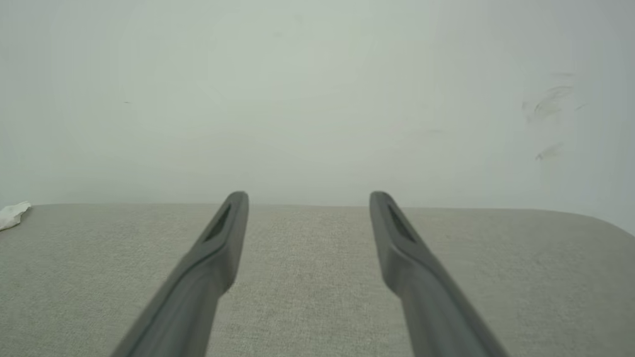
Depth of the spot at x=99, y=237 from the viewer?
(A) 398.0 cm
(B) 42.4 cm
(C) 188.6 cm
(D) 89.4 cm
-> B
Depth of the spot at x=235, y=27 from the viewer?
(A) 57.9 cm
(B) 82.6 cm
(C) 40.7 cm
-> A
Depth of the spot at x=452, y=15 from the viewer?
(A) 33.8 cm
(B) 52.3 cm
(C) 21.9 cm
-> B
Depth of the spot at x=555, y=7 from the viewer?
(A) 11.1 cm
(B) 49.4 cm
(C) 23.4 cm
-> B
